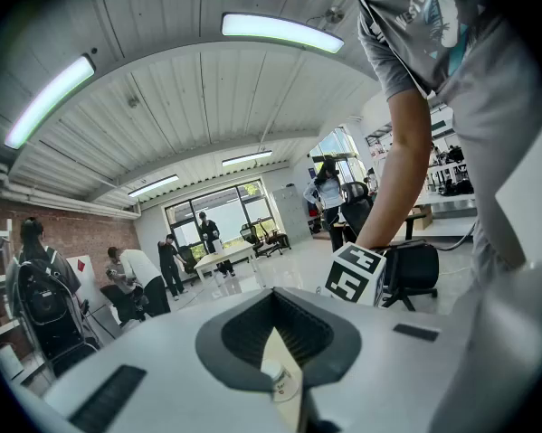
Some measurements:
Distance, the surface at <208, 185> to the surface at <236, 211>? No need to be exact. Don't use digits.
One hundred twenty-eight centimetres
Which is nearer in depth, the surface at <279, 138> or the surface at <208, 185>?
The surface at <279, 138>
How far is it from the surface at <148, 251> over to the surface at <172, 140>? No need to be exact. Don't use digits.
Three hundred sixty-two centimetres
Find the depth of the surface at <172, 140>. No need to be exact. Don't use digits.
Two hundred eight centimetres
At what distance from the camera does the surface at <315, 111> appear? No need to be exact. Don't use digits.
Two hundred sixty-seven centimetres
